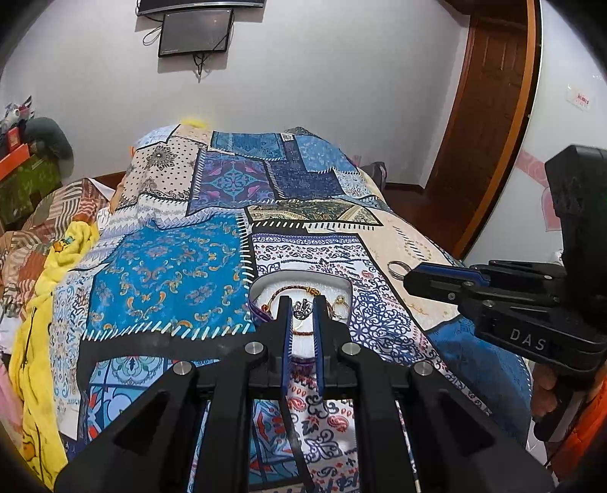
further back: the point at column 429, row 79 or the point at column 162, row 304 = the point at column 429, row 79
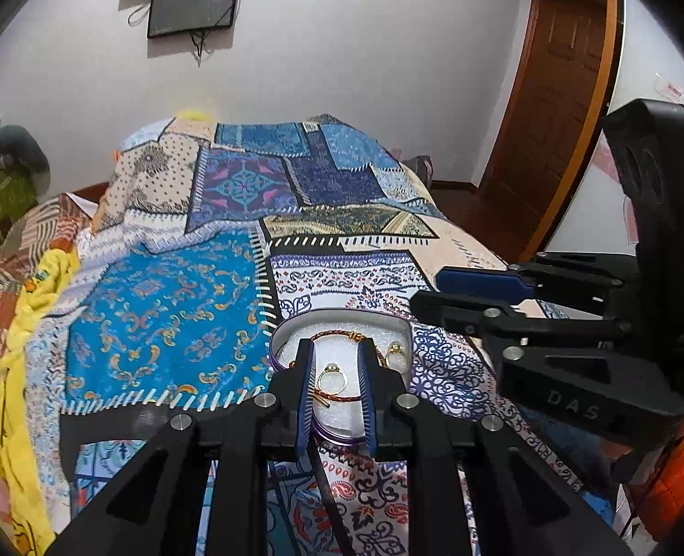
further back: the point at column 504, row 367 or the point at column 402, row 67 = the point at column 402, row 67
